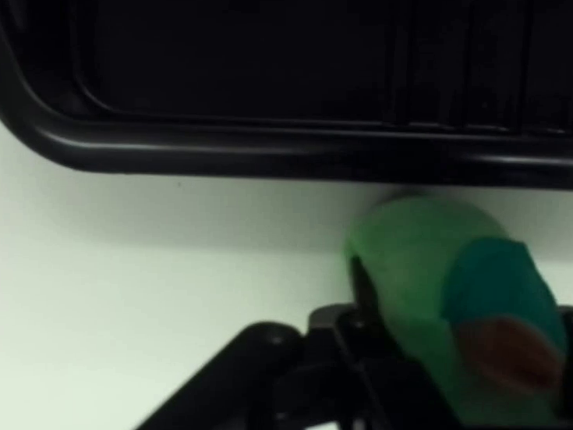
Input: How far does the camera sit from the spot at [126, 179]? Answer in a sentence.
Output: It's 19.3cm away.
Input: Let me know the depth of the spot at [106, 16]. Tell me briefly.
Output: About 18.5cm.
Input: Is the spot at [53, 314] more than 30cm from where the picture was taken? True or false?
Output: False.
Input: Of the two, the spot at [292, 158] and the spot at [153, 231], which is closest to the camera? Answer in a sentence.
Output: The spot at [292, 158] sits closer.
